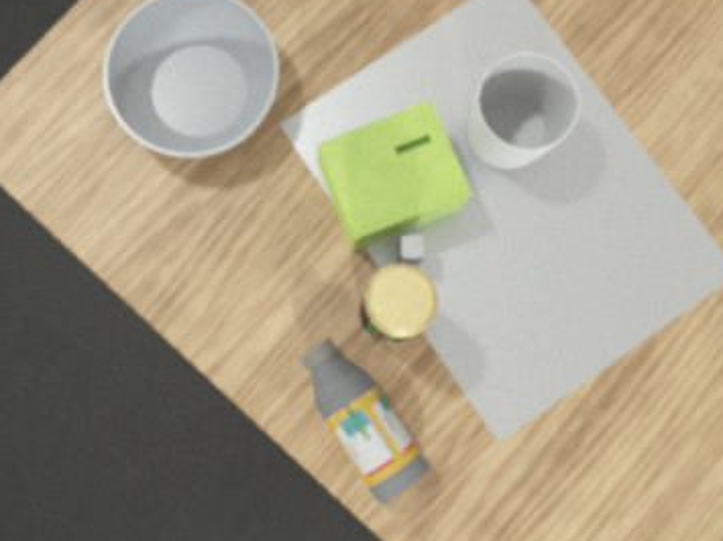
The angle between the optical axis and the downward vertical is 6°.
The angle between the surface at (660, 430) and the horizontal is 0°.
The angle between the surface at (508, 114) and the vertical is 90°.
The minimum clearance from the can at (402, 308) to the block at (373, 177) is 3 cm.
